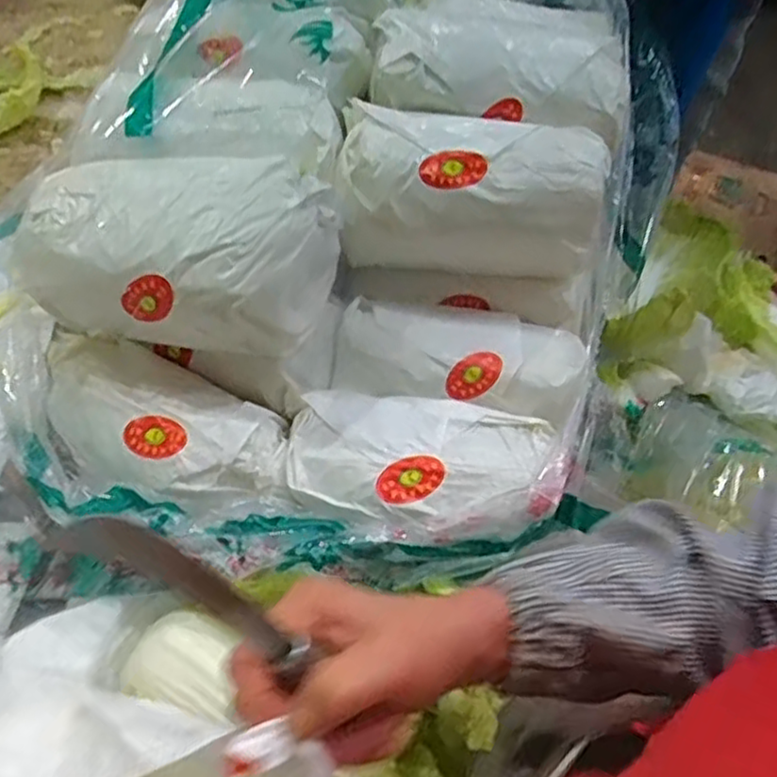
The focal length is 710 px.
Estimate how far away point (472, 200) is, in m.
0.505
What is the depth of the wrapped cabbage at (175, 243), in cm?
48.6
